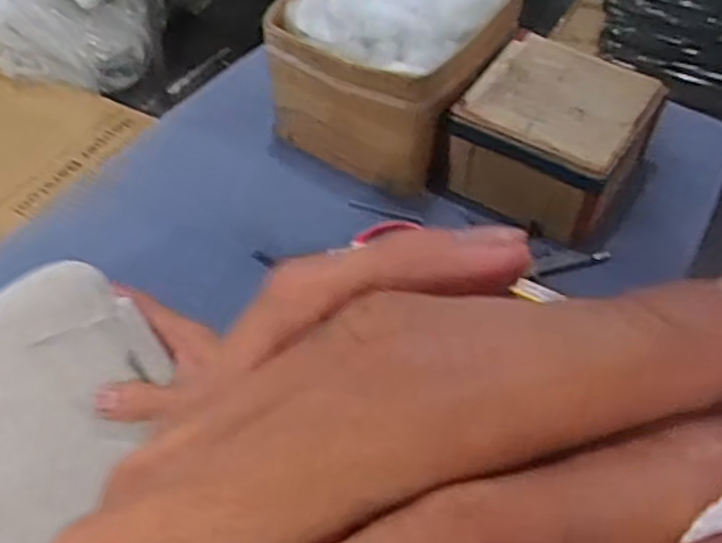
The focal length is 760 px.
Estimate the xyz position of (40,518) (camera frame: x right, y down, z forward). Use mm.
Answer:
(-209, 161, 498)

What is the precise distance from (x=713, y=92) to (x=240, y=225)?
148.3 cm

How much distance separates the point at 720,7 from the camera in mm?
1860

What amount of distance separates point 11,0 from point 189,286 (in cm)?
177.3

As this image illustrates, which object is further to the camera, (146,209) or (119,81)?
(119,81)

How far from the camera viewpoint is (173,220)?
41.62 inches

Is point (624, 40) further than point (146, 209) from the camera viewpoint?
Yes

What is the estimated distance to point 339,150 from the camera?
41.32 inches

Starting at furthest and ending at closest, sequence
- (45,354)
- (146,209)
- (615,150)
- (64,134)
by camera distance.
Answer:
(64,134)
(146,209)
(615,150)
(45,354)

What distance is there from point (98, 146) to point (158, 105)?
1.315 ft

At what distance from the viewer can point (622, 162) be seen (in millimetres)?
915

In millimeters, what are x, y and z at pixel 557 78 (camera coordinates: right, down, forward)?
(256, -251, 997)

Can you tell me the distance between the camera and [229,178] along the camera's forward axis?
42.89 inches

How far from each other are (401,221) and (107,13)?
178.9cm

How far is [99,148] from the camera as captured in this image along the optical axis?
2108 mm

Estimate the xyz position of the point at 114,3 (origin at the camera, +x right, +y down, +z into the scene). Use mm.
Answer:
(-781, -848, 2420)

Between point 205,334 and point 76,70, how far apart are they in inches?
82.57

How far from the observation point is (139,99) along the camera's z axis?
7.992ft

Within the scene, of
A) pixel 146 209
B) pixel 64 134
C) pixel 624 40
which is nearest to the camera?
pixel 146 209

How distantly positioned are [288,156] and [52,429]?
674 millimetres

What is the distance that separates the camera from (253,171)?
3.574 feet

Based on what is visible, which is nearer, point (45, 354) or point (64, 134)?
point (45, 354)

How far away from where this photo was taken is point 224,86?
1.246 meters
